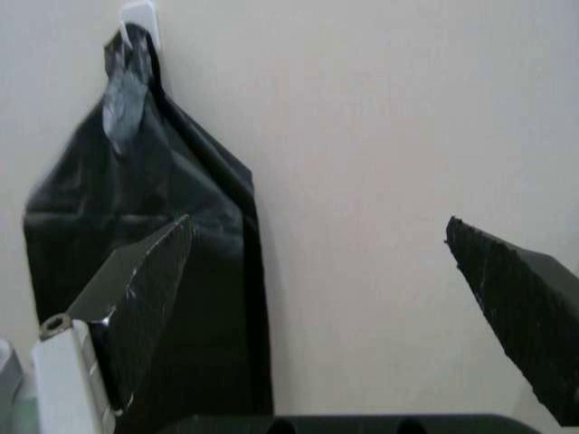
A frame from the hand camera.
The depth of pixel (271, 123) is 37.8 cm.
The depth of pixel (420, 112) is 35.0 cm.
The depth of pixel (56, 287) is 38.8 cm.
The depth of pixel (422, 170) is 35.8 cm.
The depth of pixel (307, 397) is 41.9 cm.
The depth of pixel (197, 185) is 35.6 cm.
